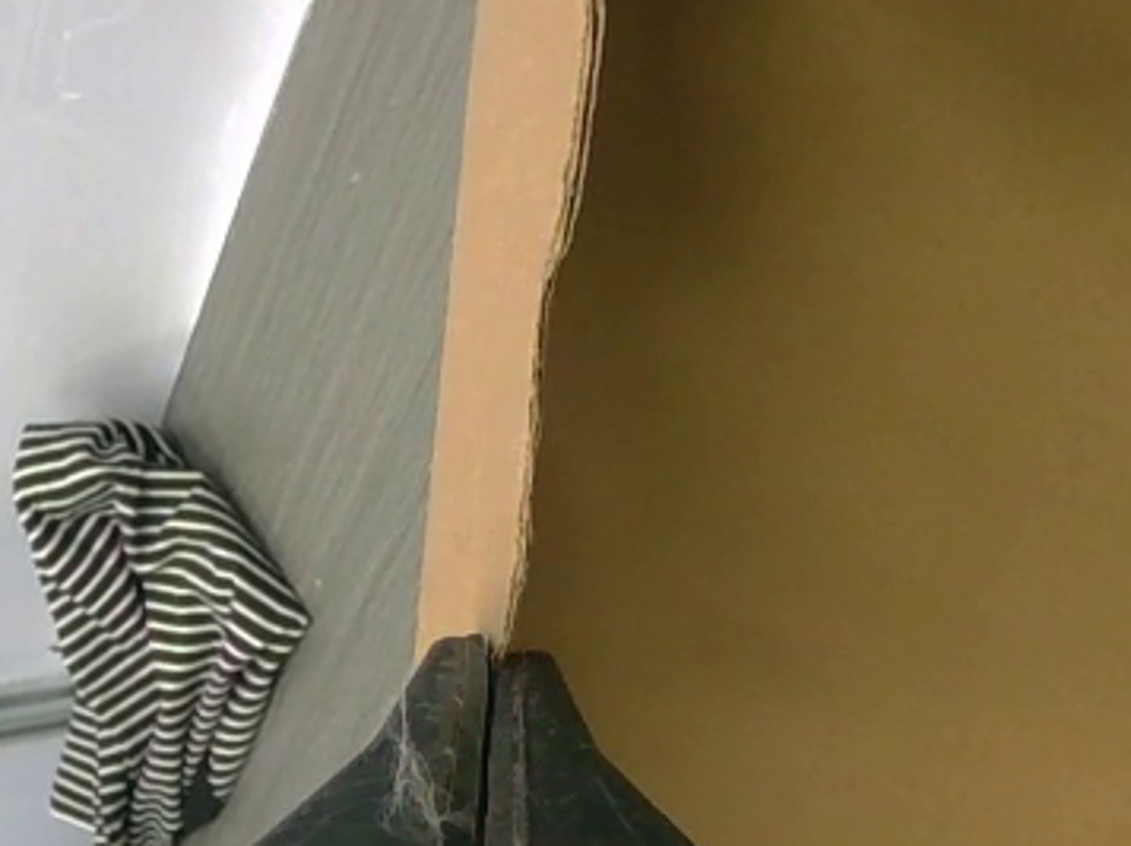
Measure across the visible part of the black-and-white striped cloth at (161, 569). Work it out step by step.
Real span ~ 18.0 cm
Opposite edges: (144, 425), (187, 783)
Span in pixels = sqrt((187 - 144)**2 + (783 - 425)**2) = 361 px
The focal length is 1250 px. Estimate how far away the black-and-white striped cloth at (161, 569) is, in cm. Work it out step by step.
Distance from the camera = focal length * real span / span in pixels = 1250 * 18.0 / 361 = 62.3 cm
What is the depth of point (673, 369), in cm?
20.5
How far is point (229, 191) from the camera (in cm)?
57.9
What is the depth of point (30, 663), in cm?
79.4
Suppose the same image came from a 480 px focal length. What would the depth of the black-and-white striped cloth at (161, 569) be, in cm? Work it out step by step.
Distance from the camera = focal length * real span / span in pixels = 480 * 18.0 / 361 = 23.9 cm
